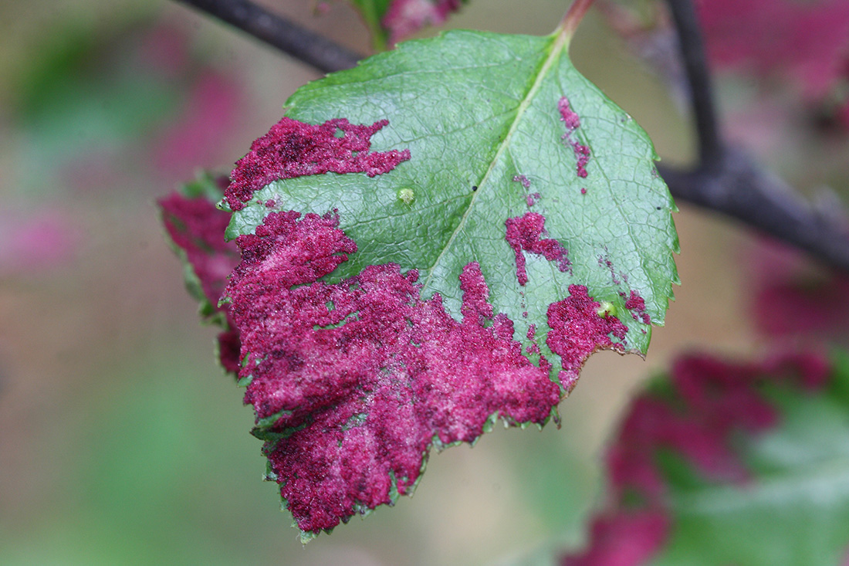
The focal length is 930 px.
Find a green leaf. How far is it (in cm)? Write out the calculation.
Pixel: (485, 177)
Endpoints: (289, 106), (676, 242)
Span in pixels = √((676 − 289)² + (242 − 106)²) = 410 px
Real span ≈ 3.3 cm
Depth = focal length × real span ÷ span in pixels = 930 × 3.3 ÷ 410 = 7.5 cm
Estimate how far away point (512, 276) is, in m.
0.074
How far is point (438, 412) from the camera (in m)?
0.070
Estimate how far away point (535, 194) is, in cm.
7.5
